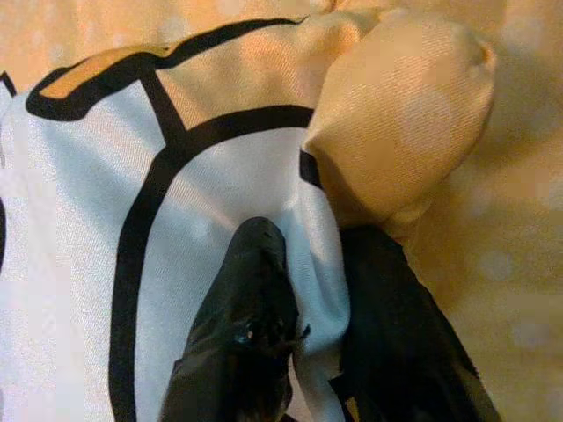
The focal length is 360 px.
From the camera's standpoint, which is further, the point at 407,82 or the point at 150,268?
the point at 150,268

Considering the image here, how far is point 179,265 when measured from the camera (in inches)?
3.51

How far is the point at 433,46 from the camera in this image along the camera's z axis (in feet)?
0.21

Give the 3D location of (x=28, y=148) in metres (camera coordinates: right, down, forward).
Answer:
(-0.071, -0.017, 0.100)

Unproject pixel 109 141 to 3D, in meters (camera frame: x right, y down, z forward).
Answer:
(-0.046, -0.018, 0.096)

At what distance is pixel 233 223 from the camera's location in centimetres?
9.4

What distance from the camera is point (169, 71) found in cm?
10.0

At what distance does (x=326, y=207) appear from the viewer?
0.07 meters

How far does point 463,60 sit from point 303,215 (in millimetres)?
40

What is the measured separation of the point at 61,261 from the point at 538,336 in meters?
0.14

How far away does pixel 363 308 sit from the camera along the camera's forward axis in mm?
63

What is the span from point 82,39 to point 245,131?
0.07 meters

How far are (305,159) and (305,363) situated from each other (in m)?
0.04

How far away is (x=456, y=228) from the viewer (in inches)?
4.12

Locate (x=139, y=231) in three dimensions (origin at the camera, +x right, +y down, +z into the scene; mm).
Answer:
(-36, 6, 91)

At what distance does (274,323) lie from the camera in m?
0.06

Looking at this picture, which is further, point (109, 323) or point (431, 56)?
point (109, 323)

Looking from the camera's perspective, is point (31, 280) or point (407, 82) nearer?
point (407, 82)

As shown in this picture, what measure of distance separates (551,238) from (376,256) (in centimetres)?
6.7

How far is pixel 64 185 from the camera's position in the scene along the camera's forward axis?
0.09 meters

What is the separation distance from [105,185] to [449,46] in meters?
0.09
